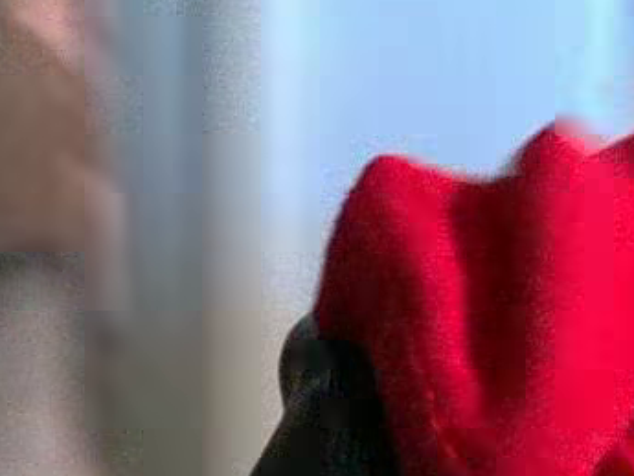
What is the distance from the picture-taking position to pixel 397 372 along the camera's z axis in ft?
0.199

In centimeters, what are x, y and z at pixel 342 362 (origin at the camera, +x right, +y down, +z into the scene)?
(0.2, 1.1, 6.4)

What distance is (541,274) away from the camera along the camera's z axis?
0.063 meters

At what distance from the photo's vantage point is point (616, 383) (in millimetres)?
61

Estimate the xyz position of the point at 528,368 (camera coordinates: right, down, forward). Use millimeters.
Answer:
(17, 10, 59)

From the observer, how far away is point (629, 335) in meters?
0.064

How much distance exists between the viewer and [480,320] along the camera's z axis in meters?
0.062

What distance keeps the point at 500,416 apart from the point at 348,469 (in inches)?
0.50

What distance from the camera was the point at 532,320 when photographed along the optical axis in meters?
0.061

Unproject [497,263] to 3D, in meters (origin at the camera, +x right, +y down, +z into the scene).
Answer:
(0.016, 0.002, 0.066)

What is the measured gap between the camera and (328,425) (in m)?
0.060

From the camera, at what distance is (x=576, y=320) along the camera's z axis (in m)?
0.061

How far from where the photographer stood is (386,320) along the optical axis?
0.210 feet
